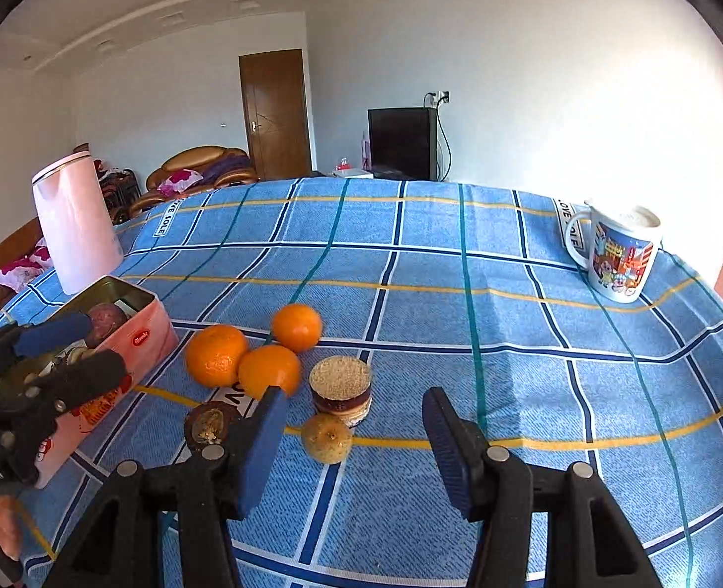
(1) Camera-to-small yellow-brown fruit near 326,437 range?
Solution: 13.5 cm
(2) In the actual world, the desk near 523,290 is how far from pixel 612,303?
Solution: 11.7 cm
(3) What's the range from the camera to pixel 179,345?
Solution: 22.7 cm
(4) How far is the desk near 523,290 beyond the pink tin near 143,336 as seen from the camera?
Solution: 7.7 cm
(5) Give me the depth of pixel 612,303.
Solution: 24.7 cm
